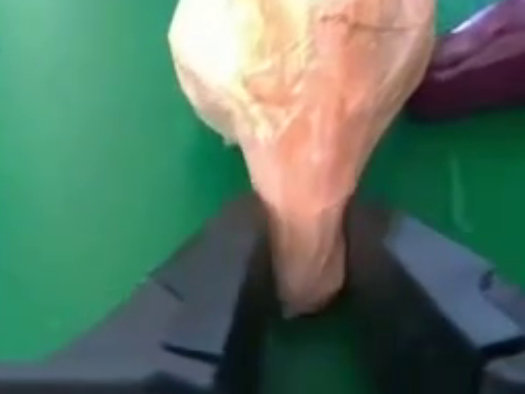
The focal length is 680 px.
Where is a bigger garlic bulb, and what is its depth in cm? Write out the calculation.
Location: (301, 27)
Endpoints: (170, 49), (383, 131)
Size in pixels = sqrt((383 - 170)^2 + (131 - 49)^2) = 228 px
Actual size ≈ 3.5 cm
Depth = focal length * actual size / size in pixels = 680 * 3.5 / 228 = 10.4 cm
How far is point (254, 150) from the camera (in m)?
0.10
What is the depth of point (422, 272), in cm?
7.6
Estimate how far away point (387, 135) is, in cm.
13.2
